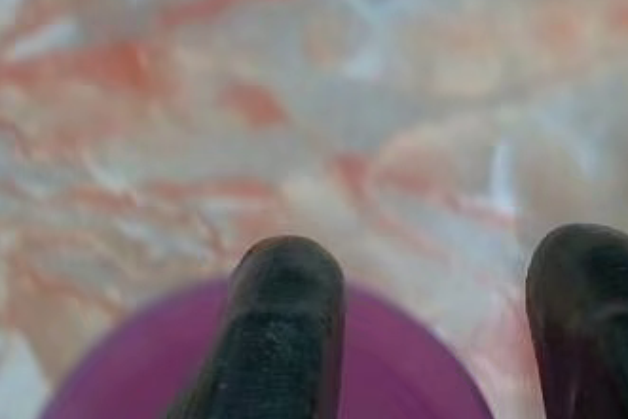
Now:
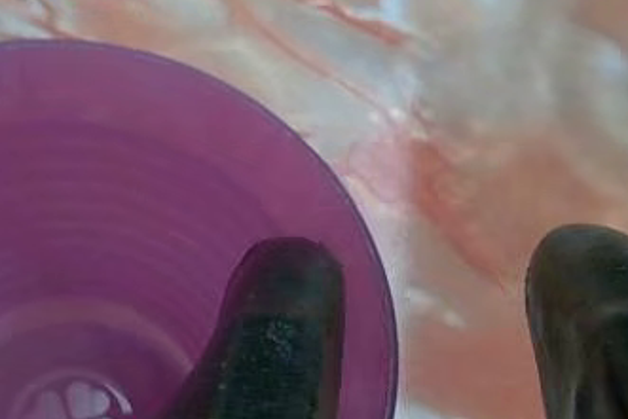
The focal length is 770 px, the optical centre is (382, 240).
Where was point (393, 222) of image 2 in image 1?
[518, 396]
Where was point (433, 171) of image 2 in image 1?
hidden
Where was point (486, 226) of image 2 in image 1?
hidden
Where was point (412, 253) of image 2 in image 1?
out of view
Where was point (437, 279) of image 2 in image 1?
out of view
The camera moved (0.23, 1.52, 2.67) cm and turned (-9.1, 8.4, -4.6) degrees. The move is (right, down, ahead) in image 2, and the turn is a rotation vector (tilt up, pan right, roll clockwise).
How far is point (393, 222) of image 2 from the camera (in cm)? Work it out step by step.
Match in image 1: (518, 396)
Lens distortion: small
With the camera's turn undone = (518, 396) rotated by (9.1, -8.4, 4.6) degrees = (394, 276)
Shift in y = 276 - 222 = 54 px
Pixels from centre = 276 - 240 = 36 px
Depth = (focal length · move down - pixels from centre · move ahead) / shift = (770 · 1.52 - 36 · 2.67) / 54 = (1170.4 - 96.12) / 54 = 1074.28 / 54 = 19.9 cm
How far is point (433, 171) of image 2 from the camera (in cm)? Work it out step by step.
Match in image 1: hidden, so can't triangulate
Depth by eye ≈ 21.2 cm
